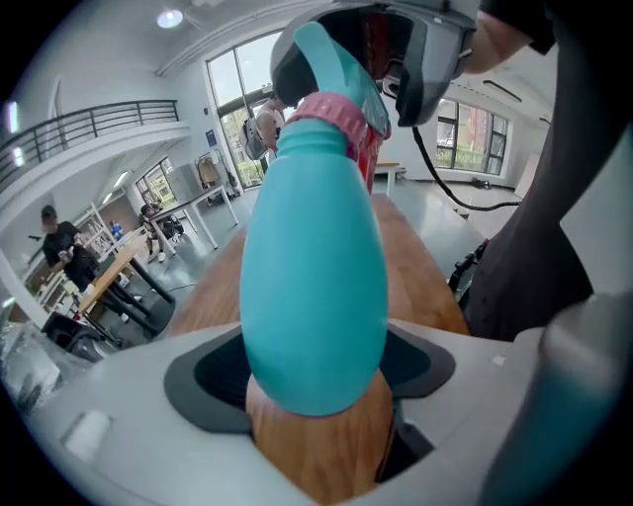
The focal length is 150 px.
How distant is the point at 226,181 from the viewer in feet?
12.13

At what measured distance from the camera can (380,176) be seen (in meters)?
3.22

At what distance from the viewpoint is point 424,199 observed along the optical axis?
2371 mm

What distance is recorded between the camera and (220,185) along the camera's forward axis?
200.0 cm

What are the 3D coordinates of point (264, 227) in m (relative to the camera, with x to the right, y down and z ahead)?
(-0.025, -0.010, 0.068)

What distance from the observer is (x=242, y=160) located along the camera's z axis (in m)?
3.74

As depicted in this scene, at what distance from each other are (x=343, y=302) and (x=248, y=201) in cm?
395.1

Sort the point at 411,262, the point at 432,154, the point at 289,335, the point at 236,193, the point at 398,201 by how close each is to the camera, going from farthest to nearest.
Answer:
the point at 236,193 → the point at 432,154 → the point at 398,201 → the point at 411,262 → the point at 289,335

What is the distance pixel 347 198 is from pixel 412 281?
27.8 cm

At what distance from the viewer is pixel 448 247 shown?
1.38 m

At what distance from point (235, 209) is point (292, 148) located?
371.7 centimetres

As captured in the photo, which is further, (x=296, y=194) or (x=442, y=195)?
(x=442, y=195)

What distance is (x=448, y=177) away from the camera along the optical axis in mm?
3035

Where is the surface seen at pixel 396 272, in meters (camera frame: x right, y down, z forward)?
(0.166, 0.049, 0.288)

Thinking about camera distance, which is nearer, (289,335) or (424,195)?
(289,335)

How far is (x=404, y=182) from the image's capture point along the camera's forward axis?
3186 millimetres

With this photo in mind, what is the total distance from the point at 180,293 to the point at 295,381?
2048 mm
